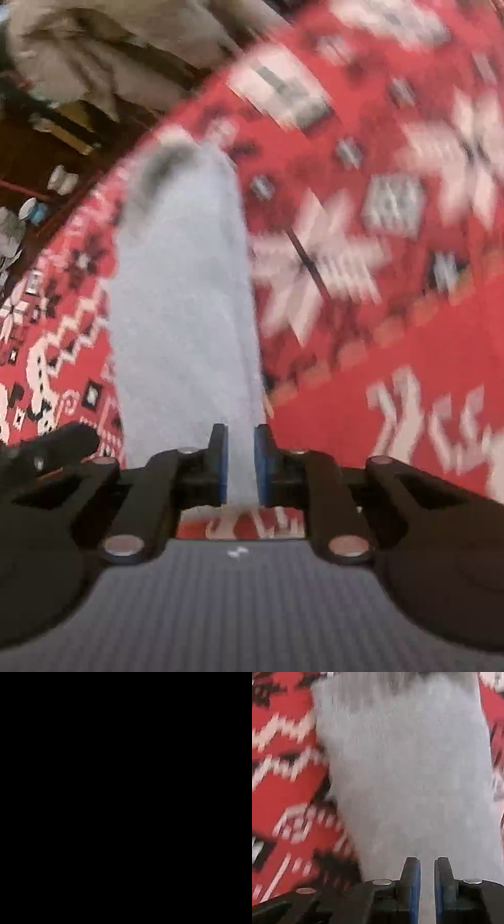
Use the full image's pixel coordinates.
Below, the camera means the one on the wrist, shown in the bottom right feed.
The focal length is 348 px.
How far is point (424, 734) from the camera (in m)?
0.248
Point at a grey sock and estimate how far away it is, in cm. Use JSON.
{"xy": [401, 759], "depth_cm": 23.7}
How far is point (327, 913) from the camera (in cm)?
8.3
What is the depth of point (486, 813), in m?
0.239
